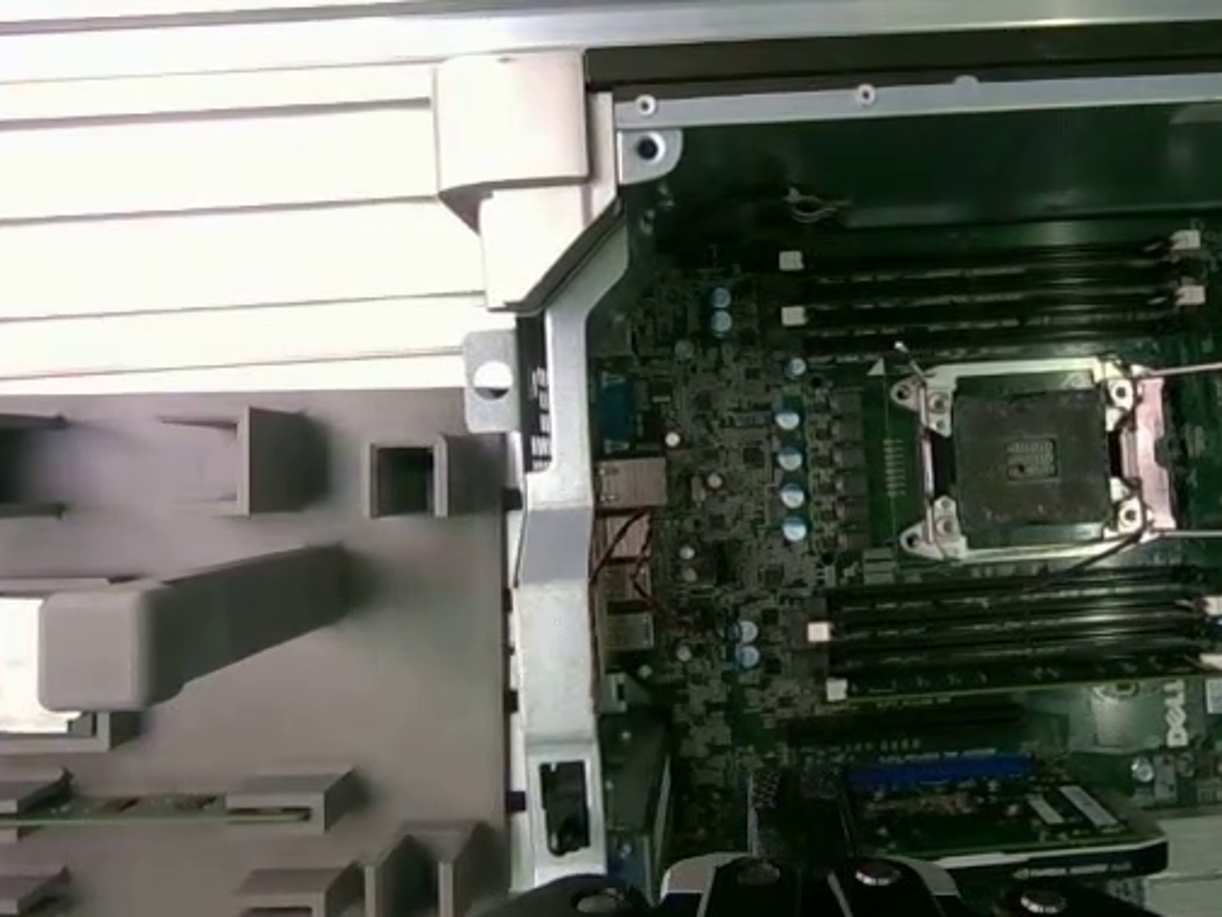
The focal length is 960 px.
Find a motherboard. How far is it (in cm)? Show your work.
Location: (993, 574)
Endpoints: (998, 880), (1013, 227)
Span in pixels = √((1013 − 998)² + (880 − 227)²) = 653 px
Actual span ≈ 22.9 cm
Depth = focal length × actual span / span in pixels = 960 × 22.9 / 653 = 33.7 cm
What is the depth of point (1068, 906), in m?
0.11
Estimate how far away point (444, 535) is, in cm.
37.4
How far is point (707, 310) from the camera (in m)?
0.36
